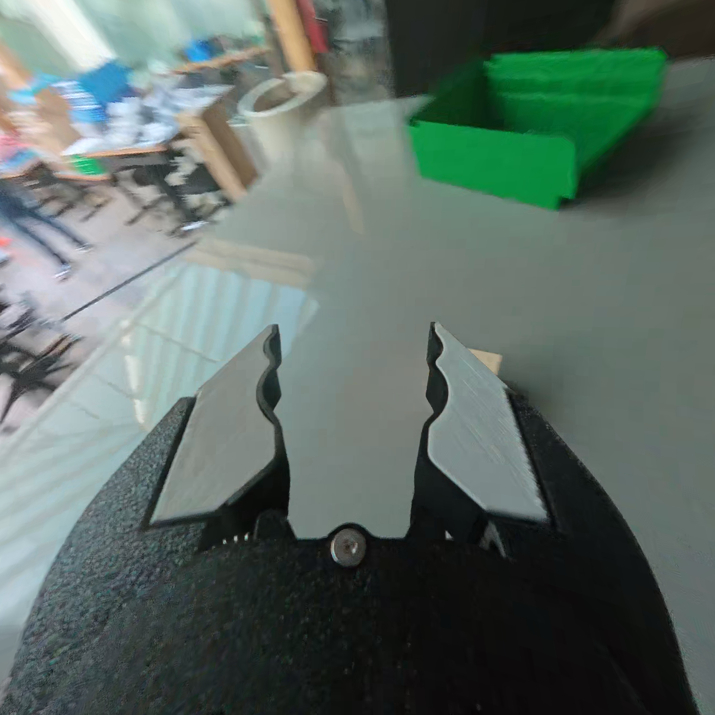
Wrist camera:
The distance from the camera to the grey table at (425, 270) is 46.5 cm.
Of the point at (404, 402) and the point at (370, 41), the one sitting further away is the point at (370, 41).
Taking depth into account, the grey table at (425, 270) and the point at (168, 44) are 593.7 cm apart.
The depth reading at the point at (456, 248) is 47.0 cm.
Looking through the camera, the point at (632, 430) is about 28.4 cm away.
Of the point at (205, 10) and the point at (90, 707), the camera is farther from the point at (205, 10).
